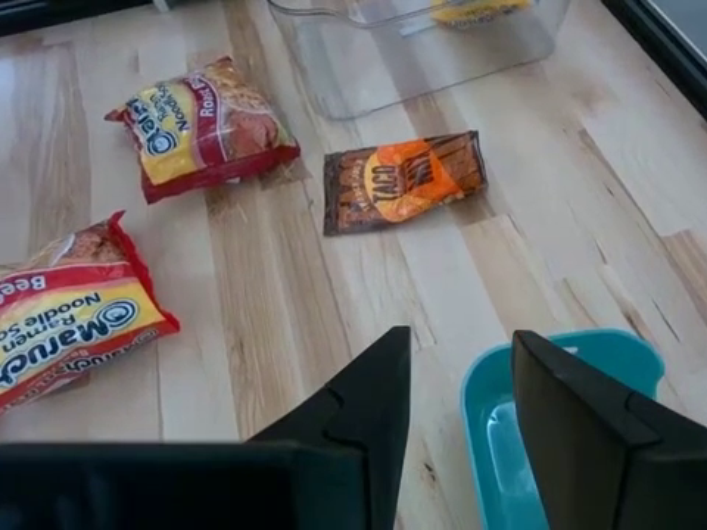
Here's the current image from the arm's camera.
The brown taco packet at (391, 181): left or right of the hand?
left
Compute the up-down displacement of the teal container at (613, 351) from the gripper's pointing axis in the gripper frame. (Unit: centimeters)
down 7.5cm
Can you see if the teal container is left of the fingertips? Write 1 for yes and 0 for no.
0
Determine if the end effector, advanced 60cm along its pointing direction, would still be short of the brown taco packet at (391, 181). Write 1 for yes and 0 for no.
0
